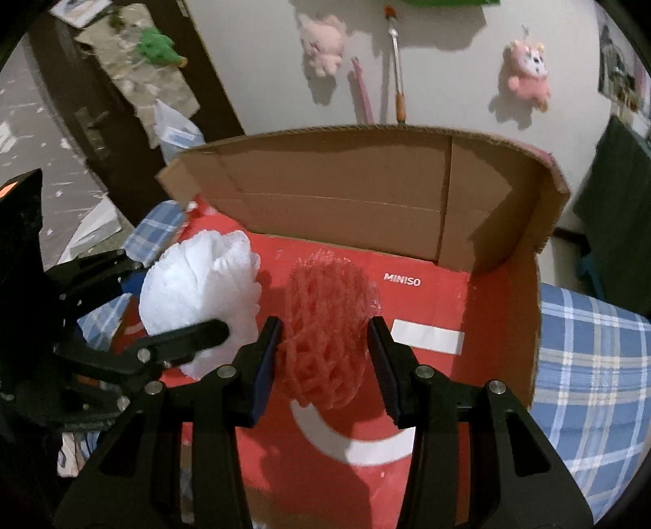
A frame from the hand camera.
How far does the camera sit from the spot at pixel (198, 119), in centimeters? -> 101.0 centimeters
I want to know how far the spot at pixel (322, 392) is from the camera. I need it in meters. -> 0.097 meters
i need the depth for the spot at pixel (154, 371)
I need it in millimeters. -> 93 millimeters
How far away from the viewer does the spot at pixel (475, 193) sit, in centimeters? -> 15.1 centimeters
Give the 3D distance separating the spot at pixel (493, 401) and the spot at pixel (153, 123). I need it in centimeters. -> 122.1 centimeters
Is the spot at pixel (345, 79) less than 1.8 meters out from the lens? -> yes
